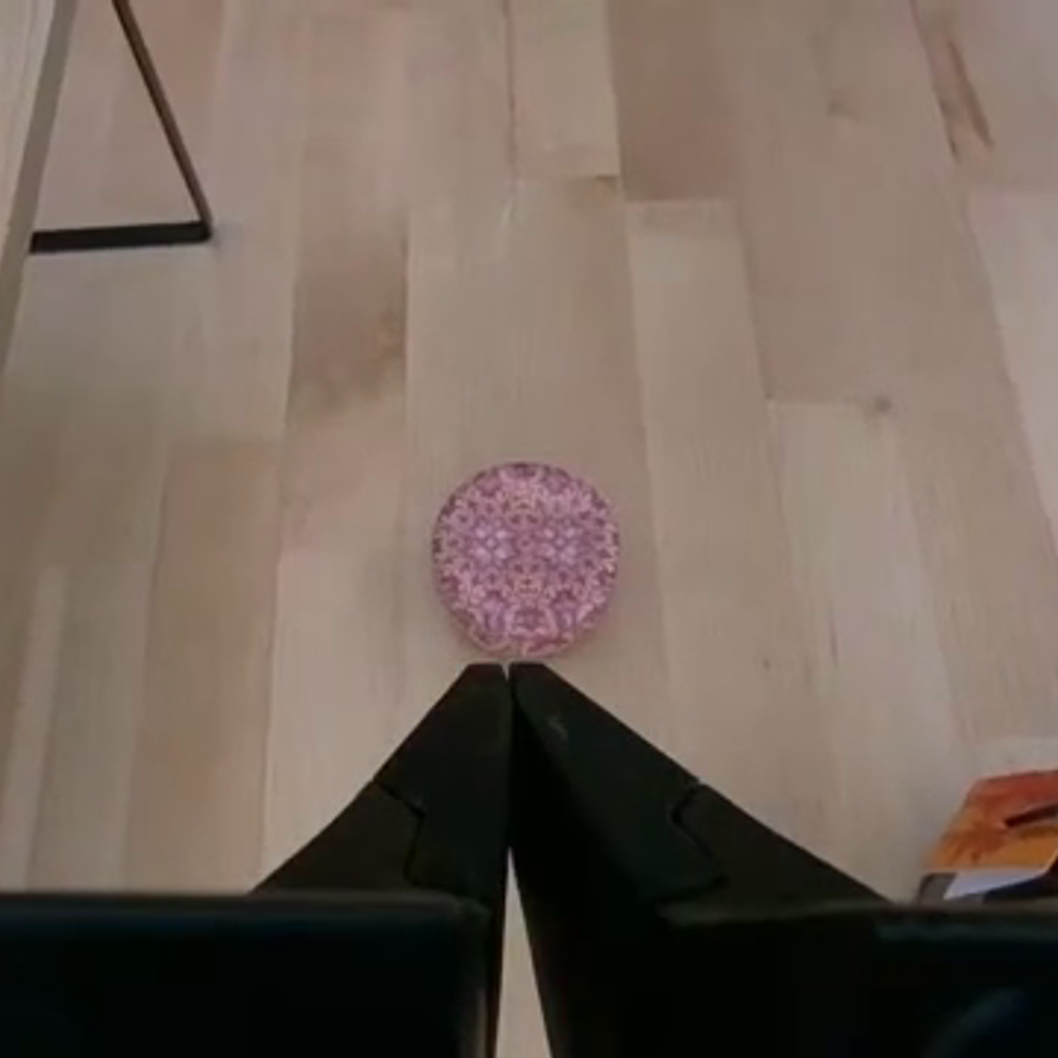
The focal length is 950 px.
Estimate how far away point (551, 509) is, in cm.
32.1
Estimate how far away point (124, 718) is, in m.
0.343
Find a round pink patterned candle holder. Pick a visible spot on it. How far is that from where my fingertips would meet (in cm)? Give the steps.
Where the fingertips would meet: pixel (499, 705), depth ≈ 11.0 cm
Round pink patterned candle holder: pixel (524, 548), depth ≈ 31.6 cm
Forward = object depth - fingertip depth = 31.6 - 11.0 = 20.6 cm
Right of the fingertips ≈ 2.7 cm
Down from the fingertips ≈ -1.6 cm
Distance = sqrt(forward^2 + right^2 + down^2) = sqrt(20.6^2 + 2.7^2 + (-1.6)^2) = 20.8 cm
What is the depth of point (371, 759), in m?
0.331
